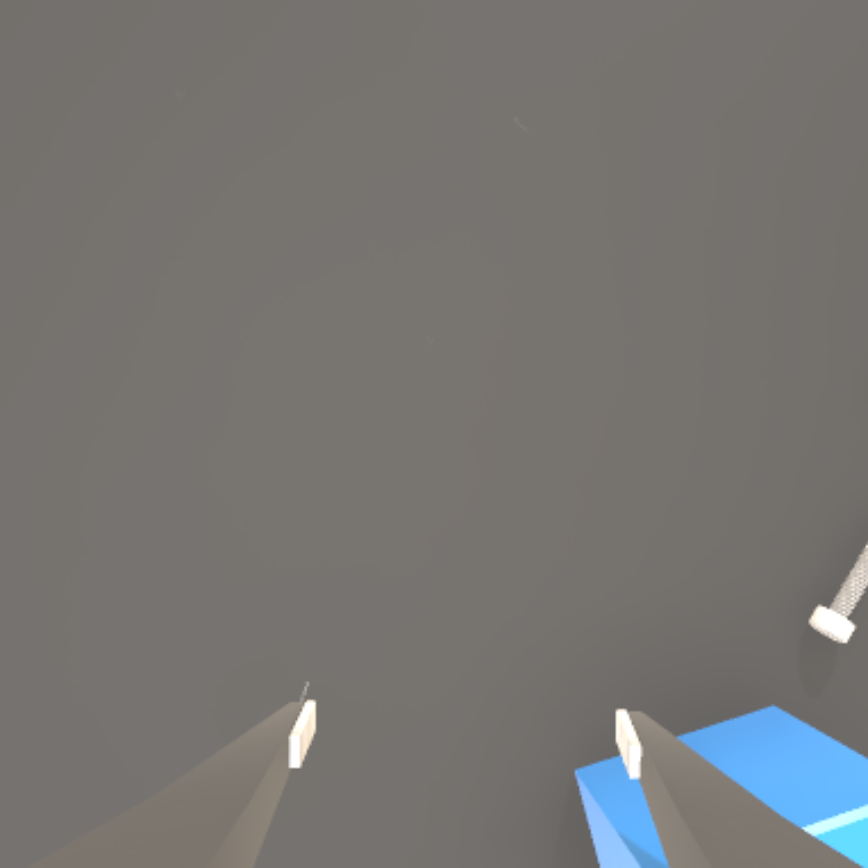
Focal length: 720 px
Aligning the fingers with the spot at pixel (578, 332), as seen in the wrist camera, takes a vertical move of 8 cm up.
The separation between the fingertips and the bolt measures 11 cm.
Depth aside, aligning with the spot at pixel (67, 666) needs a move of 9 cm left and 0 cm up.
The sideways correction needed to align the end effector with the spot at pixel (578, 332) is 3 cm right.
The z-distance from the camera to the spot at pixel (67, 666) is 17 cm.
